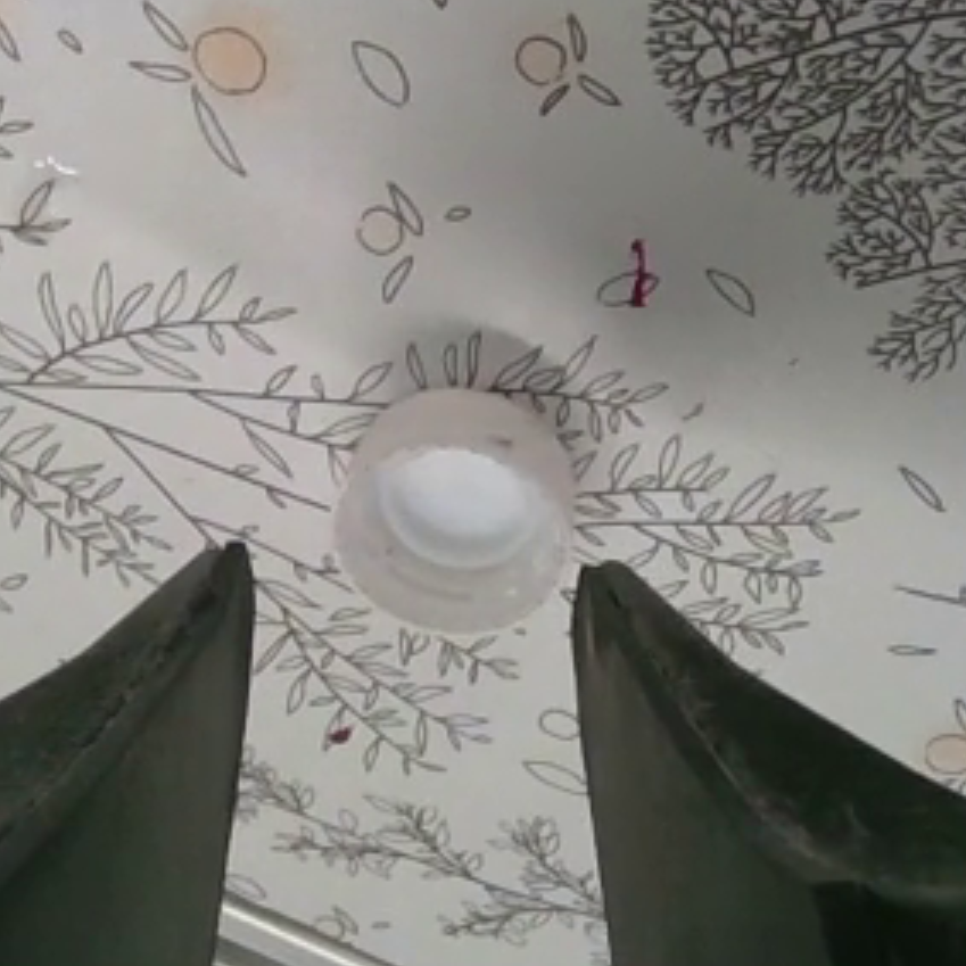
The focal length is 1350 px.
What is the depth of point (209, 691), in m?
0.119
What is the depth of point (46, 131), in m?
0.164
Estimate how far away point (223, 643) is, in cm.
12.6
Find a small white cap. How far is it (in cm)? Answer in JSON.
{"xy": [459, 503], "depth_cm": 17.1}
